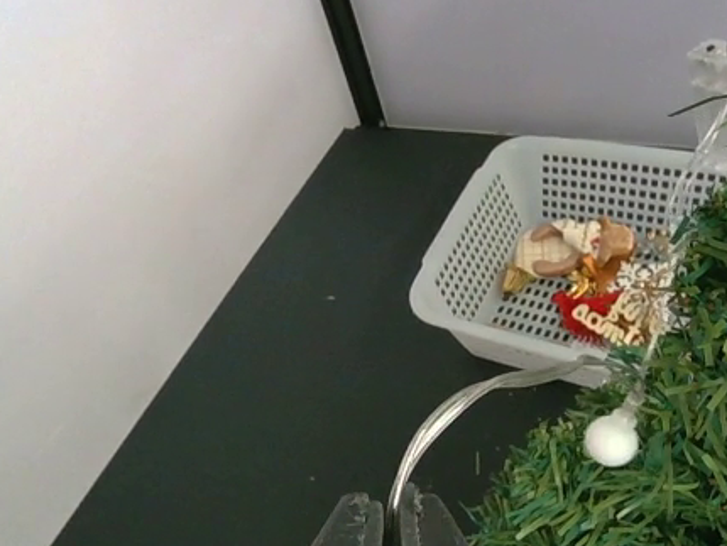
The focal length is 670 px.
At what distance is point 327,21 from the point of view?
93.3 centimetres

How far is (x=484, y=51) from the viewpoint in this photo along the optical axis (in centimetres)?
89.2

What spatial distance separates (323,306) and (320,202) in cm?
19.2

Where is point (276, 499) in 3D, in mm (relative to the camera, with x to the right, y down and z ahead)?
(-83, 217, 631)

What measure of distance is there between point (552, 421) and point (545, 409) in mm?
14

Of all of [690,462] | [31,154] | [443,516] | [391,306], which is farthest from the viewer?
[391,306]

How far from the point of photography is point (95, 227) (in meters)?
0.661

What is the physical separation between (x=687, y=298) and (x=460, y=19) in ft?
2.605

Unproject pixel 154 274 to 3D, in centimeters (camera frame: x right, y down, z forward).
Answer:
(-22.7, 0.2, 73.5)

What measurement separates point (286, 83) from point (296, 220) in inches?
7.04

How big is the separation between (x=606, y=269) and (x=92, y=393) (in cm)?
54.5

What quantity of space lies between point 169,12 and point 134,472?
478mm

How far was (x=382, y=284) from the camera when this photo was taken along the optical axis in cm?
78.0

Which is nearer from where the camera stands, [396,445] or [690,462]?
[690,462]

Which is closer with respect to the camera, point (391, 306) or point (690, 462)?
point (690, 462)

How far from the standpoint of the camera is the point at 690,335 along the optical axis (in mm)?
159

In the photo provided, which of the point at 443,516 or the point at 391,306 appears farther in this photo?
the point at 391,306

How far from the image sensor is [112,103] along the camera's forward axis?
65.5 centimetres

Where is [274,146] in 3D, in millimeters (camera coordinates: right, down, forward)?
(-115, -165, 883)

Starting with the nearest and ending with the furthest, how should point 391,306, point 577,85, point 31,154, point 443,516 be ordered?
point 443,516 → point 31,154 → point 391,306 → point 577,85

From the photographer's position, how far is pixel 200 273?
79.8cm

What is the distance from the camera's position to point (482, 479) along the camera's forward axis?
0.585 m

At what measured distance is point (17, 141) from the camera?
578 millimetres
